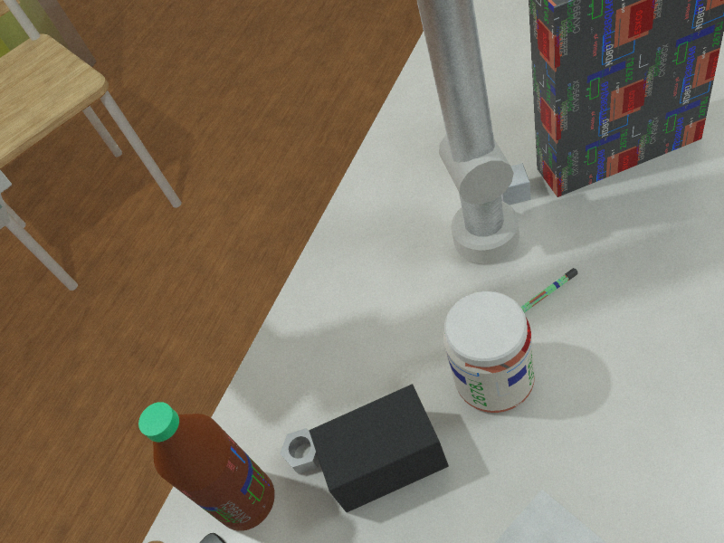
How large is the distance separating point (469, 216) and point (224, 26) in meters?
2.107

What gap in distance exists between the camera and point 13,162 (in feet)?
7.958

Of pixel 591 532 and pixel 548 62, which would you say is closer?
pixel 591 532

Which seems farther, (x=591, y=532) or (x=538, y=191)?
(x=538, y=191)

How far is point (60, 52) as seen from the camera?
1.873 m

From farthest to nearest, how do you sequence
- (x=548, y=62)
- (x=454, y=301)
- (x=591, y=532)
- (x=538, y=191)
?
(x=538, y=191) → (x=454, y=301) → (x=548, y=62) → (x=591, y=532)

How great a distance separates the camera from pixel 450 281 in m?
0.840

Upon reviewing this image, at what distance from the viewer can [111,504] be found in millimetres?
1562

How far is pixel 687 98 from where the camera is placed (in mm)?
813

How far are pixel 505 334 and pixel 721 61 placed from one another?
0.577 metres

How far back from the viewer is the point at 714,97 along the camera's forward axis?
913mm

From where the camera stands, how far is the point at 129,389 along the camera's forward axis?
1.736 meters

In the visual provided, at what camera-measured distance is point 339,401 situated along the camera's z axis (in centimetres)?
78.0

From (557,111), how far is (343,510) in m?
0.483

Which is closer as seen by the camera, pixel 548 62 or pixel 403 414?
pixel 403 414

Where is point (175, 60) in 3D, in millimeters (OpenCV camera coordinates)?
(-688, -778, 2565)

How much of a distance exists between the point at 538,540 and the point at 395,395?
0.187 m

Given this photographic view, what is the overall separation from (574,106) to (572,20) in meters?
0.111

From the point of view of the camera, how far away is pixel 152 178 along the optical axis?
7.206ft

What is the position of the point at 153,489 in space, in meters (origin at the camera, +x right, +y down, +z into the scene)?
(-0.467, 0.487, 1.560)

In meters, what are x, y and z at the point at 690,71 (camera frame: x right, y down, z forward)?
(0.370, -0.224, 0.783)

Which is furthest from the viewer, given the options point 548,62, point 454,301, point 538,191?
point 538,191

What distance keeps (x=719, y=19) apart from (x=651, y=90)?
95mm
